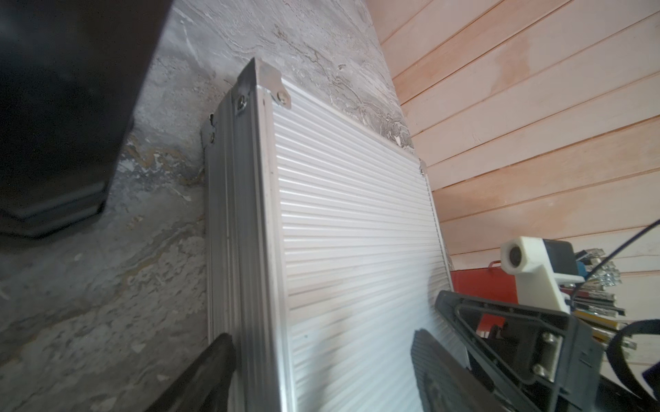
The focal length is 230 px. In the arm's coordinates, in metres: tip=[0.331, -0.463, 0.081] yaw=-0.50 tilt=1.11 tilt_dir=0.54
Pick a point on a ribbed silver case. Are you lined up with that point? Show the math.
Ribbed silver case: pixel (328, 271)
Where the gripper would land, going straight down: (319, 341)
Offset right in the image ≈ 0.004 m
Offset up in the image ≈ 0.027 m
Image right, in the arm's axes = (cos(yaw), sin(yaw)) = (cos(-0.50), sin(-0.50)) = (0.878, -0.479)
Image up, in the arm's axes = (-sin(yaw), cos(yaw)) = (0.479, 0.878)
Move = offset right × image right + offset up × image up = 0.004 × (0.878, -0.479) + 0.027 × (0.479, 0.878) = (0.016, 0.022) m
Target = tip + move = (0.331, -0.463) + (0.016, 0.022) = (0.347, -0.441) m
Length of the move = √(0.016² + 0.022²) = 0.027 m
Lined up (within 0.02 m)? 0.027 ≥ 0.02, so no
